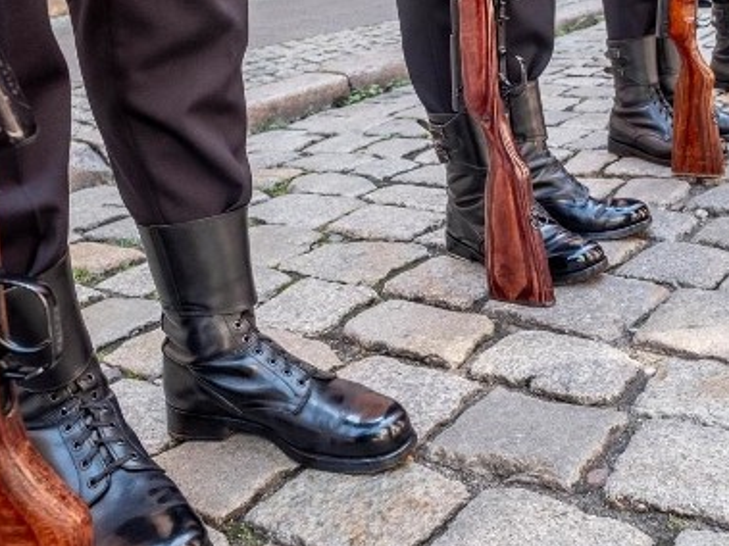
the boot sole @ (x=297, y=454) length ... 0.3 m
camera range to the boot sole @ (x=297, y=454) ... 1.3 m
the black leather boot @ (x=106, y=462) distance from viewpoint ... 1.2 m
